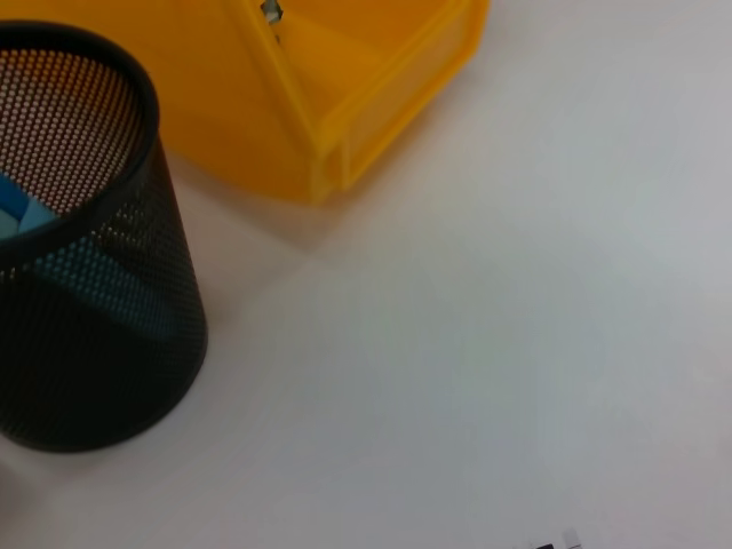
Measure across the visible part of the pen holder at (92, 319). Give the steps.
Real size ~ 12.5 cm
Edge pixels: (103, 38), (103, 446)
Size in pixels = 446 - 38 = 408 px
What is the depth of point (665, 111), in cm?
33.8
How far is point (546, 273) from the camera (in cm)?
27.8
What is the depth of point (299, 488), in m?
0.22
